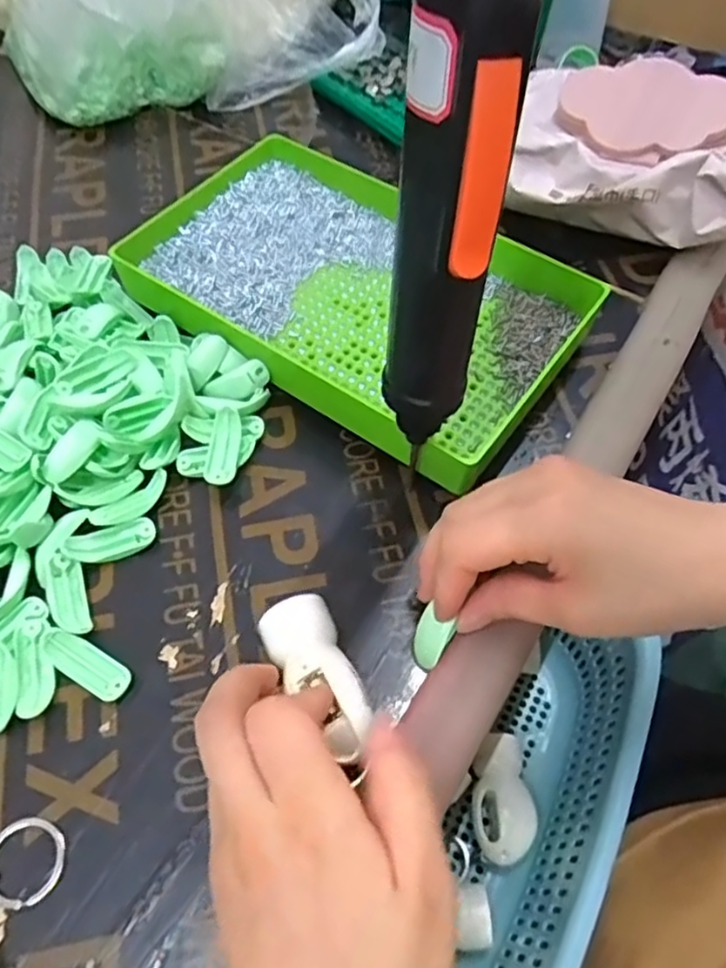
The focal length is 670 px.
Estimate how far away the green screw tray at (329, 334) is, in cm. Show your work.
Opposite edges: (194, 187), (541, 397)
Actual size ≈ 23.6 cm
Apparent size = √((541 − 194)² + (397 − 187)²) = 406 px
Distance from the camera = focal length × actual size ÷ apparent size = 670 × 23.6 ÷ 406 = 38.9 cm
